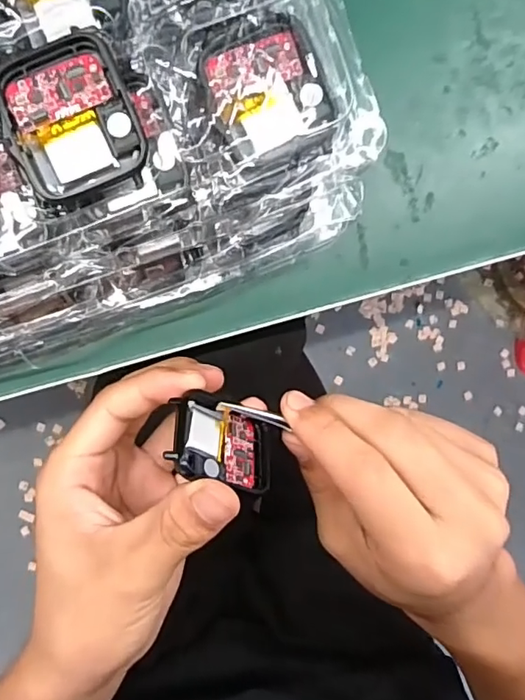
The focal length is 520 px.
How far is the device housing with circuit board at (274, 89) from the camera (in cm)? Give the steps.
Opposite edges: (232, 24), (284, 159)
Physical size ≈ 4.7 cm
Apparent size = sqrt((284 - 232)^2 + (159 - 24)^2) = 145 px
Depth = focal length * physical size / apparent size = 520 * 4.7 / 145 = 16.9 cm
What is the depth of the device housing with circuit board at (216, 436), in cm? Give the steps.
Opposite edges: (163, 452), (267, 452)
Physical size ≈ 4.2 cm
Apparent size = 267 - 163 = 104 px
Depth = focal length * physical size / apparent size = 520 * 4.2 / 104 = 21.0 cm
